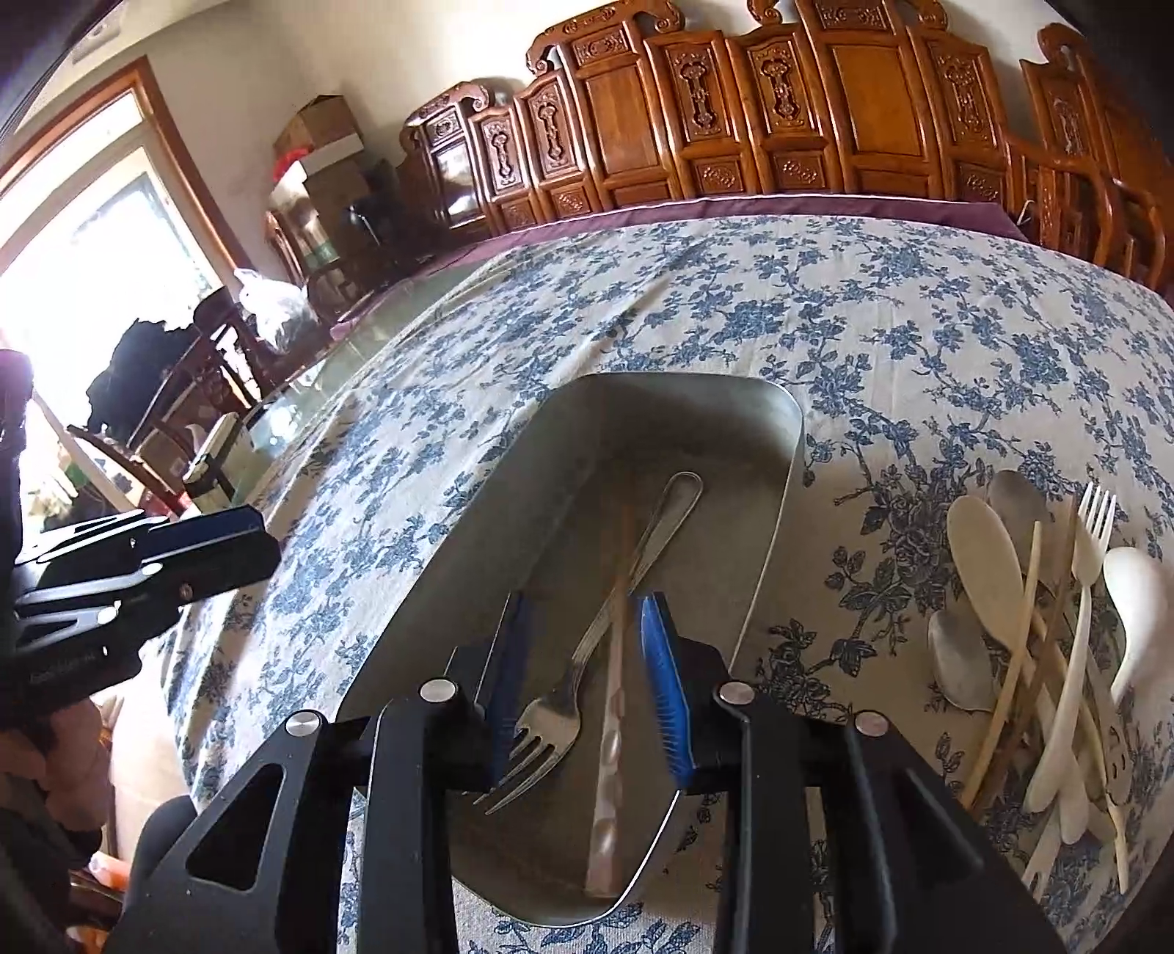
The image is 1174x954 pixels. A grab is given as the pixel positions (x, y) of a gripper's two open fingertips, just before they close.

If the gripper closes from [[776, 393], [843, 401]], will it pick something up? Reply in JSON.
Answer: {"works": false, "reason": "misses"}

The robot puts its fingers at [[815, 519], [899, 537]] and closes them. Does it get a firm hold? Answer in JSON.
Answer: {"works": false, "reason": "finger_hits_object"}

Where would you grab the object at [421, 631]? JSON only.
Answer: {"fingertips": [[730, 510], [859, 515]]}

